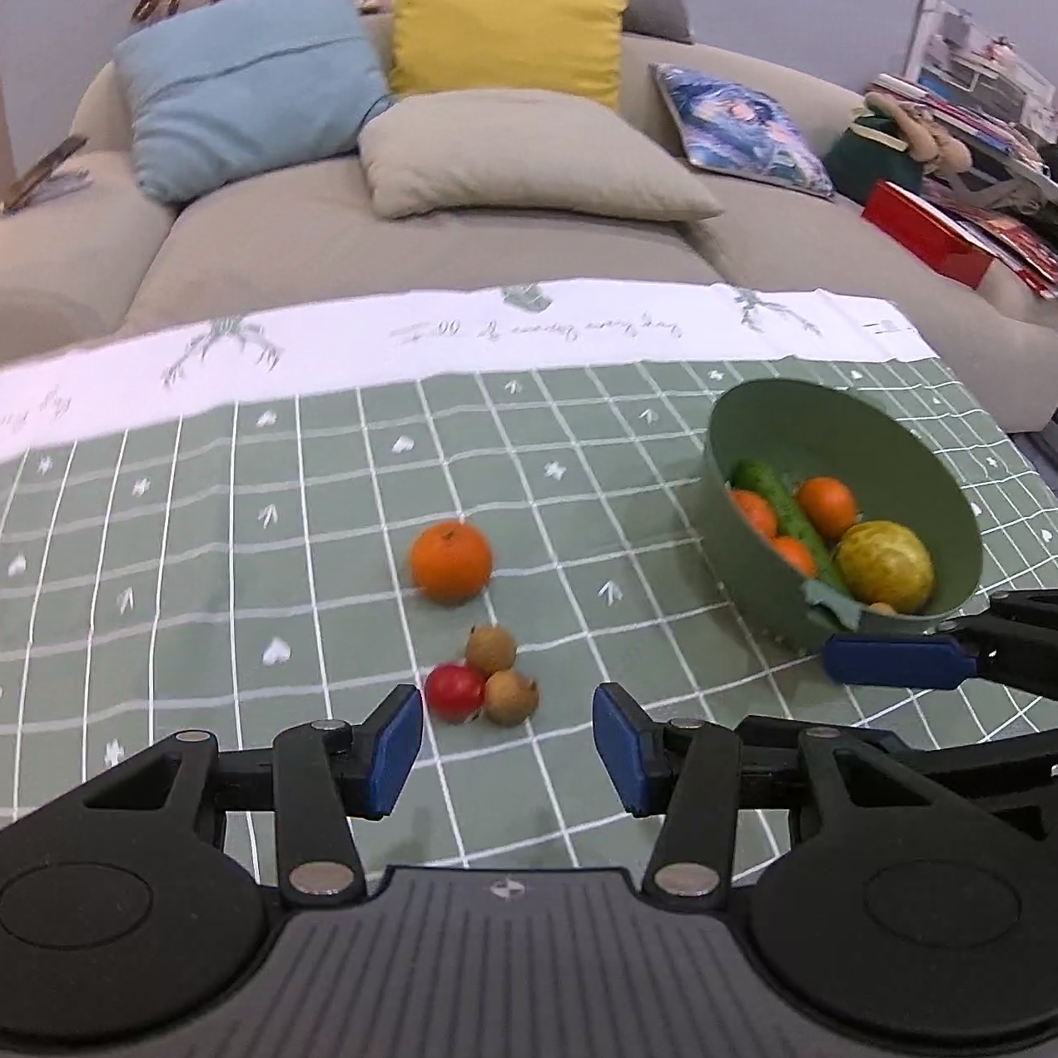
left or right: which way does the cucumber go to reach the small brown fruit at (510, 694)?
Left.

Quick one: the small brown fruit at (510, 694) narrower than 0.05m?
Yes.

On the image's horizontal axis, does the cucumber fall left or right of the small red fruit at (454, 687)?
Right.

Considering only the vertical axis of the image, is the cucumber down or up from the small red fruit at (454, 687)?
Up.

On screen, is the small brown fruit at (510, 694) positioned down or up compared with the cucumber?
Down.

